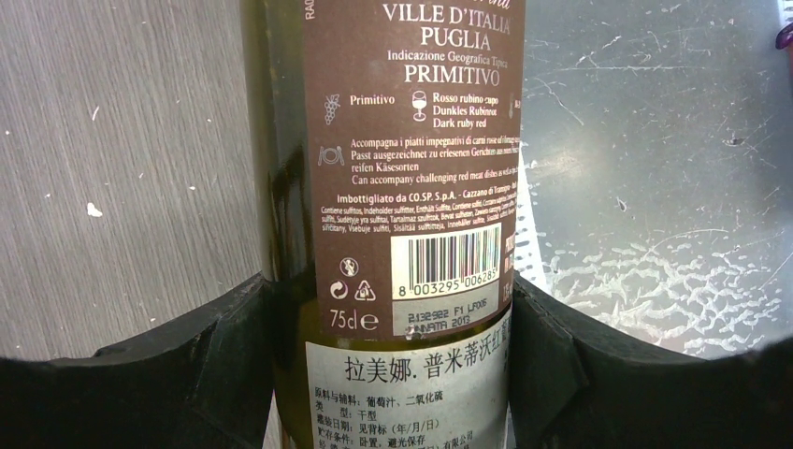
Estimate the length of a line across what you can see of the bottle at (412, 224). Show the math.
Real span ≈ 6.3 cm
Endpoints: (260, 224), (514, 224)
Span in the image = 514 − 260 = 254 px
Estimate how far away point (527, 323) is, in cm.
10.6
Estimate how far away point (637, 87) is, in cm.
37.9
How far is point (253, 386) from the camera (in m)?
0.11
